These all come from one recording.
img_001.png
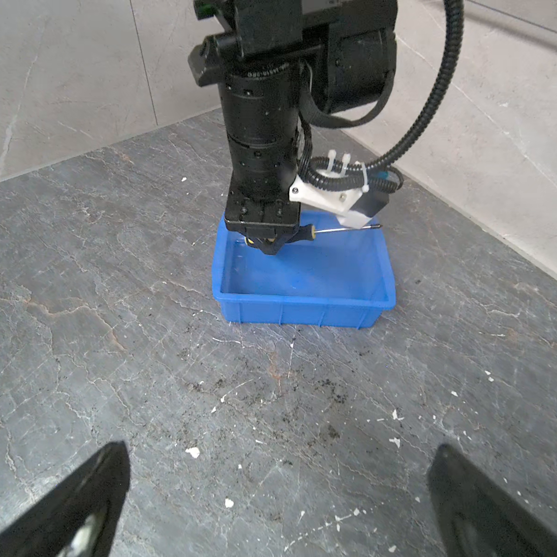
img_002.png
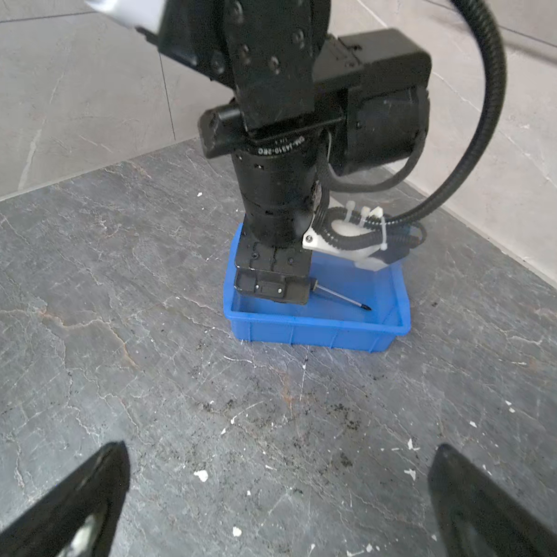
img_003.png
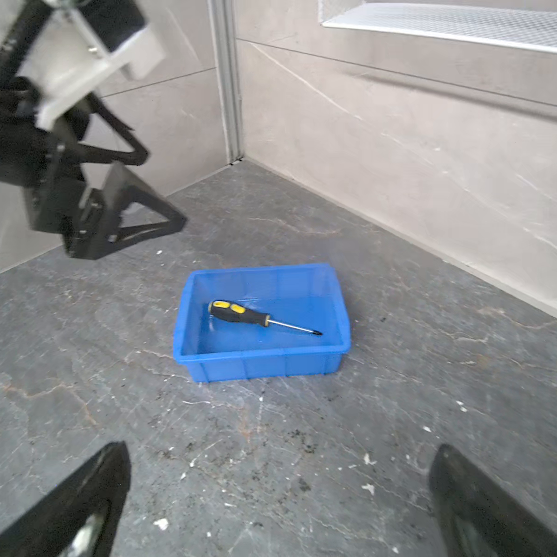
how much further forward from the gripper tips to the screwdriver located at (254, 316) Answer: About 292 mm.
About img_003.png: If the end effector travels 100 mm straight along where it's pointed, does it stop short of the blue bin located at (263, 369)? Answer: yes
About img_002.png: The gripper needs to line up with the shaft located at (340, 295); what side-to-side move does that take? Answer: Roughly 75 mm to the right.
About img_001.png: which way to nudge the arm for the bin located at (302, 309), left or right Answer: Should be right.
